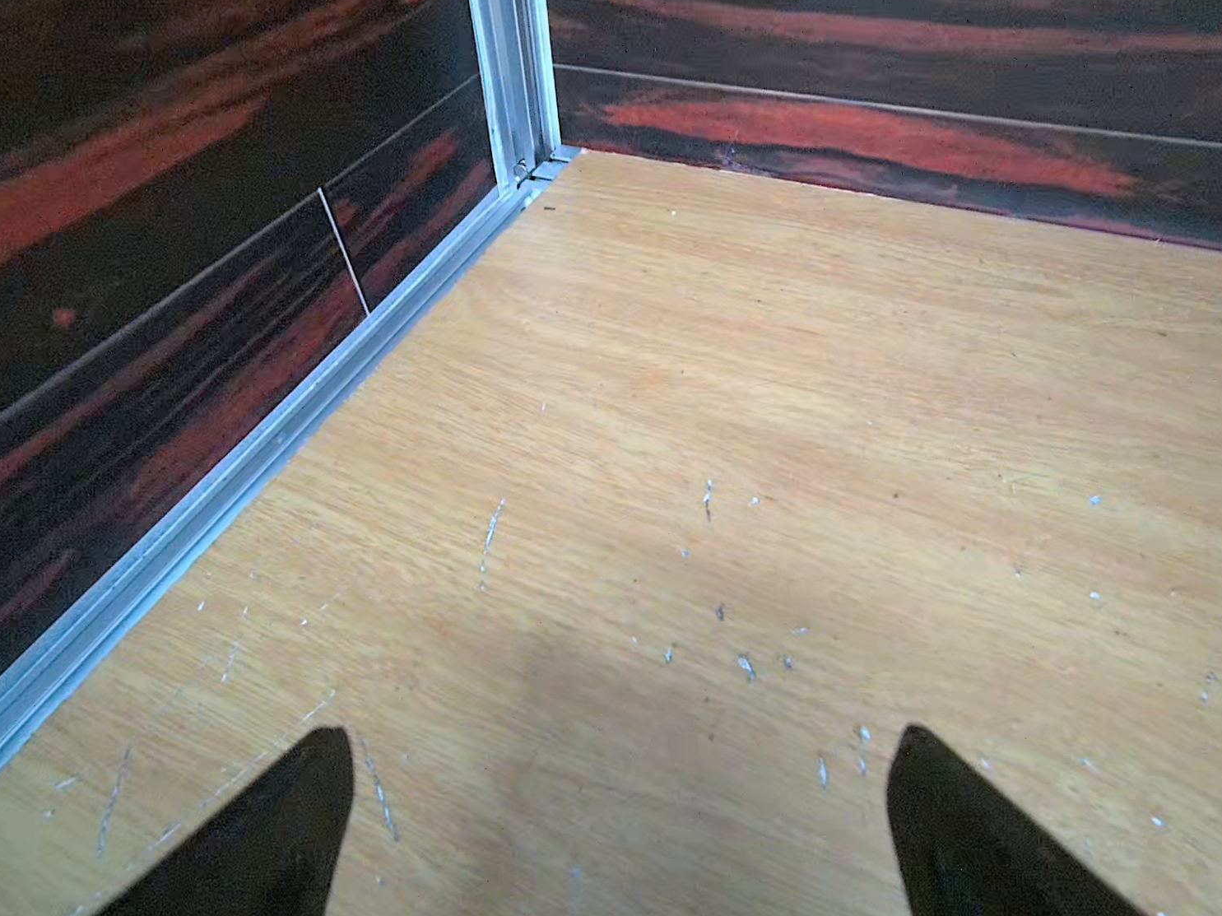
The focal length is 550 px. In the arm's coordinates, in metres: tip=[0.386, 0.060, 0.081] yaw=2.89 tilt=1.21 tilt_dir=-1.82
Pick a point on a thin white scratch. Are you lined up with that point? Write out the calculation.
Thin white scratch: at (131, 746)
Going straight down, the gripper lands at: (613, 838)
Error right in the image ~ -0.149 m
Error up in the image ~ 0.024 m
Image right, in the arm's axes = (cos(yaw), sin(yaw)) = (cos(2.89), sin(2.89)) = (-0.969, 0.249)
Image up, in the arm's axes = (-sin(yaw), cos(yaw)) = (-0.249, -0.969)
Move = error right * image right + error up * image up = -0.149 * (-0.969, 0.249) + 0.024 * (-0.249, -0.969) = (0.138, -0.060) m
Goal = tip + move = (0.386, 0.060) + (0.138, -0.060) = (0.524, 0.000) m
Length of the move = sqrt(0.138**2 + (-0.060)**2) = 0.150 m
Lined up (within 0.02 m)? 0.150 >= 0.02, so no
